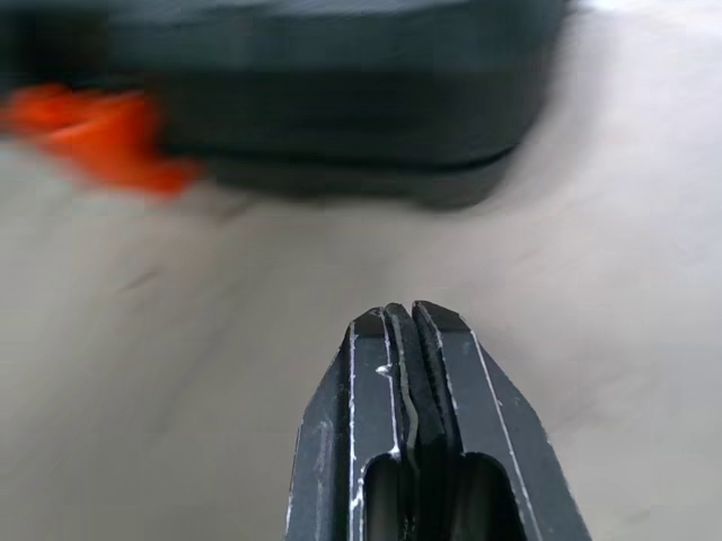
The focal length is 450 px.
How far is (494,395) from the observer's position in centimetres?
6.4

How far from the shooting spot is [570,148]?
0.15 metres

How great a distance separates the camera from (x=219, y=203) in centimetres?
15.7

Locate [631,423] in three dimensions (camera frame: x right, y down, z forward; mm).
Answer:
(70, 38, 110)

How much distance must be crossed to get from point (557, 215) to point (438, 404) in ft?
0.32

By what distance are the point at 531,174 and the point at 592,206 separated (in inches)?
0.84

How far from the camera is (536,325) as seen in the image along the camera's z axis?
0.12 m

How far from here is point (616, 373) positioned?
0.381 feet

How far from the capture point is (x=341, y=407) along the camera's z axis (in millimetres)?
63

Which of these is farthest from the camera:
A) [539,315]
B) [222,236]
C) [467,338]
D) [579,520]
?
[222,236]

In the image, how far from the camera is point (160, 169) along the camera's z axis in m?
0.15

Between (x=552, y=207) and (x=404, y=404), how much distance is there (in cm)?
10.1

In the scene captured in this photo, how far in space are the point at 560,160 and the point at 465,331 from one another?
0.322ft

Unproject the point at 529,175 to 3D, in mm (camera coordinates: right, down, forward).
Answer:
(57, -32, 144)

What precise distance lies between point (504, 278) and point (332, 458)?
91 millimetres

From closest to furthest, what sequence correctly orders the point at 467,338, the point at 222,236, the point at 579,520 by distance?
the point at 579,520
the point at 467,338
the point at 222,236

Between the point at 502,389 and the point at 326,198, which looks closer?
the point at 502,389

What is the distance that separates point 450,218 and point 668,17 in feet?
0.39

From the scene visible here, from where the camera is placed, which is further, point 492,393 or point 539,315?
point 539,315

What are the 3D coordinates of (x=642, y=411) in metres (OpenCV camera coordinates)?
(0.073, 0.035, 0.111)

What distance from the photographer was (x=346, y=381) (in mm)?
66

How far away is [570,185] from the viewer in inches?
5.56

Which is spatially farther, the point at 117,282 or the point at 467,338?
the point at 117,282
